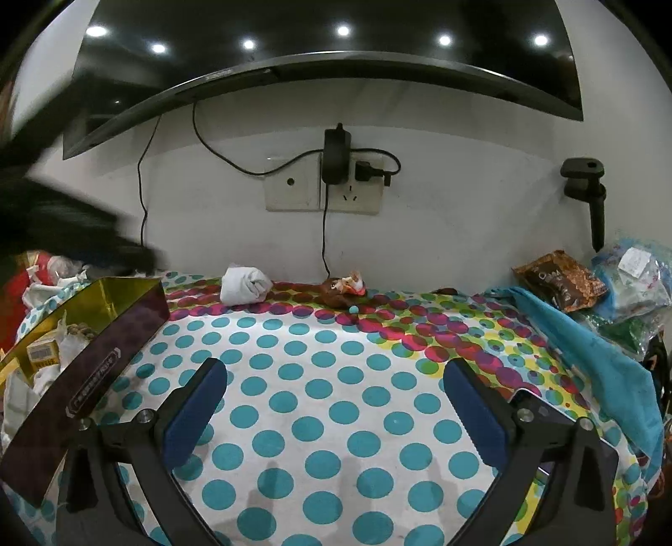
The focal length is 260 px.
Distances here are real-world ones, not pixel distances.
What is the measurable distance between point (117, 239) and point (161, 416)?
0.586 feet

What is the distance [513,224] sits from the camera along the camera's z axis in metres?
0.328

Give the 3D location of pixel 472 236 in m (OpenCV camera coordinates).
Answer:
(0.206, -0.074, 0.347)

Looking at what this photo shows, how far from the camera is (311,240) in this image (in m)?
0.385

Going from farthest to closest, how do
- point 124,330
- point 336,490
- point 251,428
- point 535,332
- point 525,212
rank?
1. point 525,212
2. point 535,332
3. point 124,330
4. point 251,428
5. point 336,490

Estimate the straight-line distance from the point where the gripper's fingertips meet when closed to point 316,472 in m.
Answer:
0.092

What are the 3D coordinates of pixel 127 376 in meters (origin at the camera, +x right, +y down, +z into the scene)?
(-0.220, 0.097, 0.194)

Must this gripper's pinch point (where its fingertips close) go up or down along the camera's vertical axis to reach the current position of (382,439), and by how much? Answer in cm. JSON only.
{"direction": "down", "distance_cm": 7.8}

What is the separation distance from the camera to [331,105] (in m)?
0.296

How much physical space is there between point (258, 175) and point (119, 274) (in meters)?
0.362

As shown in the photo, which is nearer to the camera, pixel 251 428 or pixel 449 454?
pixel 449 454

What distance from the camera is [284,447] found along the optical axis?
15.8 centimetres

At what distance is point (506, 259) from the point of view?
1.154 ft

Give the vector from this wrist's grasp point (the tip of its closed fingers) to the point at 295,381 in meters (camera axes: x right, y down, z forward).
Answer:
(-0.038, 0.051, 0.093)

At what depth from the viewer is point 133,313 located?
8.86 inches

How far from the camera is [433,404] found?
0.195 meters

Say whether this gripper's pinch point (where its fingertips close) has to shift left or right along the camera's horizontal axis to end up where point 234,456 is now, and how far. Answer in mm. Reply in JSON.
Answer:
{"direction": "left", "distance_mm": 73}

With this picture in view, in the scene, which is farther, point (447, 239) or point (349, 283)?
point (447, 239)

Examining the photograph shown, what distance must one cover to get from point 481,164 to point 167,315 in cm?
48.7

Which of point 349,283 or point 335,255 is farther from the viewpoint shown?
point 335,255

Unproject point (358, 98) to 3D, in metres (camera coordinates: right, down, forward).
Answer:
(0.031, -0.257, 0.287)

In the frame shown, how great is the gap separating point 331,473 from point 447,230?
339mm

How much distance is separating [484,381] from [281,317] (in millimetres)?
247

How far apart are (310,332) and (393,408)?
0.446 ft

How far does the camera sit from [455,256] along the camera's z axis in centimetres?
36.4

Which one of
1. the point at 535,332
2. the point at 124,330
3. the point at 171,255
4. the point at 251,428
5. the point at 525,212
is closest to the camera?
the point at 251,428

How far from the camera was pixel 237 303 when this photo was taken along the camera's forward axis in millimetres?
329
